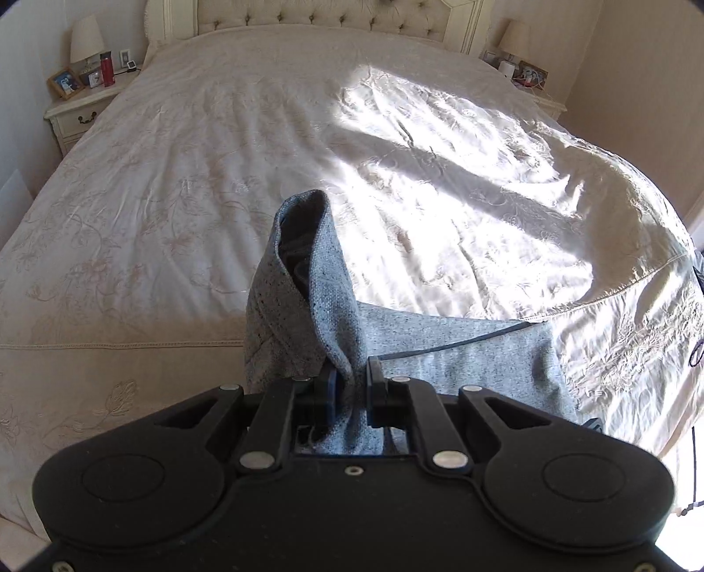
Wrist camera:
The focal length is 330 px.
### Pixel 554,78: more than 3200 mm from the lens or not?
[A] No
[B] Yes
A

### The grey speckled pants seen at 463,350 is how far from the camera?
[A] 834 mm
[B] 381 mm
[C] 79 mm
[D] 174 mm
B

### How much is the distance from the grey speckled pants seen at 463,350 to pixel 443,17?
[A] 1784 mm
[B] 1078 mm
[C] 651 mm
A

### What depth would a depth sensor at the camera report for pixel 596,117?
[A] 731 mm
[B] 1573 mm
B

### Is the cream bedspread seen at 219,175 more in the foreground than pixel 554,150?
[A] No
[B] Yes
B

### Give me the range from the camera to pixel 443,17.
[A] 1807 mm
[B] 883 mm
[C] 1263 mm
C

